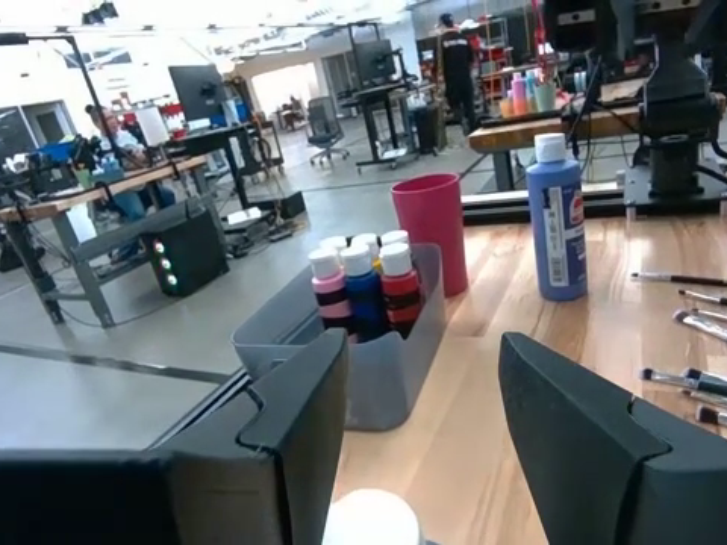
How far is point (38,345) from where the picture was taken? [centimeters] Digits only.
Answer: 316.5
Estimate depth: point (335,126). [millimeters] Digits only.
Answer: 5476
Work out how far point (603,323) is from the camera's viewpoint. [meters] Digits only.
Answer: 0.435
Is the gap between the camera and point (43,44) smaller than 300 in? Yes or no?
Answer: yes
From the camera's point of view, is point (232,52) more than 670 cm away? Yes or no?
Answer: no
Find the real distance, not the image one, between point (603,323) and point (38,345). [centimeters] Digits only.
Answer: 357.6
